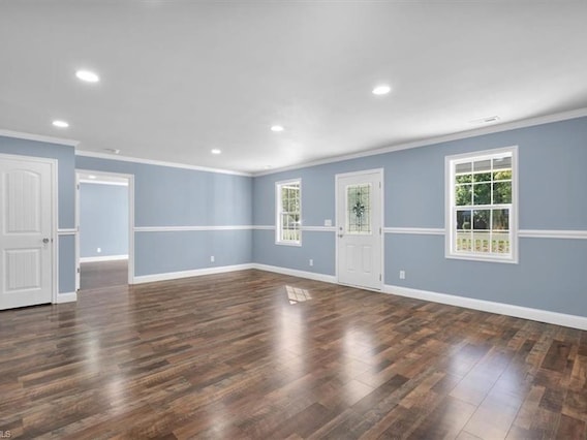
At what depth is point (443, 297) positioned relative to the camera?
15.3 feet

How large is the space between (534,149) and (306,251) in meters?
4.36

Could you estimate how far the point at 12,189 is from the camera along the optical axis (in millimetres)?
4521

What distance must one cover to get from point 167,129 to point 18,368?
3.06 m

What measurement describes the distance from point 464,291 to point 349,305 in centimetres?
163

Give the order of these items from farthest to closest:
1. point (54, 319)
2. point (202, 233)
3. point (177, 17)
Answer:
point (202, 233) → point (54, 319) → point (177, 17)

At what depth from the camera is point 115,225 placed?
10475 millimetres

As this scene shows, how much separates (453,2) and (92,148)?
5.67 meters

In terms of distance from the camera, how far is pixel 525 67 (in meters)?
2.55

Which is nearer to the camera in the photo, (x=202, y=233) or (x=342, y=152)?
(x=342, y=152)

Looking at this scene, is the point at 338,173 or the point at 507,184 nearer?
the point at 507,184

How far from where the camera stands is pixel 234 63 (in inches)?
98.7

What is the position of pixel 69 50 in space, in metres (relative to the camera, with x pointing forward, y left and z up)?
(2.31, 1.62, 1.24)

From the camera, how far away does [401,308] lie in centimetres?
441

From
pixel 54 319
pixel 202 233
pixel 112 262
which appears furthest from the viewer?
pixel 112 262

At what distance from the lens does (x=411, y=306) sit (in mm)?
4519

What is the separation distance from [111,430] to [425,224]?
4515 millimetres

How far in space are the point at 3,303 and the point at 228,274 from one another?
384 centimetres

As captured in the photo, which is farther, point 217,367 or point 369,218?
point 369,218

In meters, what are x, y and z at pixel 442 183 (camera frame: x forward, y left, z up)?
(4.70, -2.25, 0.55)

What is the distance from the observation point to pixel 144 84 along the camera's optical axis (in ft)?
9.46

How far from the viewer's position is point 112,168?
19.7 feet

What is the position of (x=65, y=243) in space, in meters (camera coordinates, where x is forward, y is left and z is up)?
(4.96, 3.55, -0.36)
